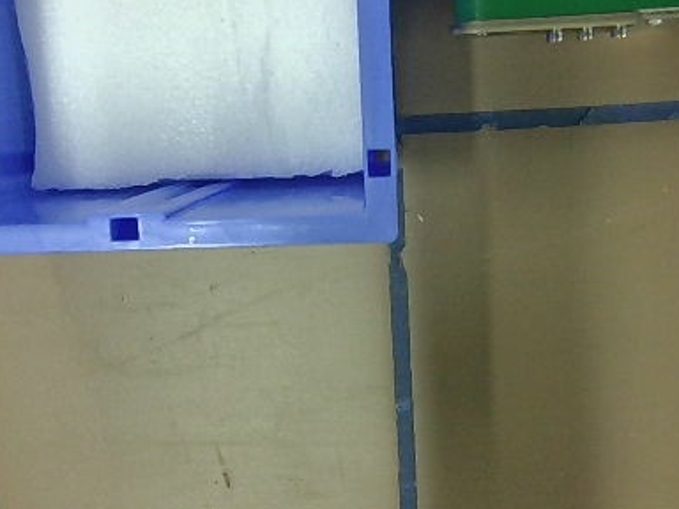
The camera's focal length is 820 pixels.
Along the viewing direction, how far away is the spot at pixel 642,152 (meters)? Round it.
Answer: 0.43 m
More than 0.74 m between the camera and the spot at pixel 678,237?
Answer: No
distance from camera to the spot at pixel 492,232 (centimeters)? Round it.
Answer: 44 cm
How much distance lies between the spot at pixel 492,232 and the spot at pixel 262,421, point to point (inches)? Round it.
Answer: 7 in
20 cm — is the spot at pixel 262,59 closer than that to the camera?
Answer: No
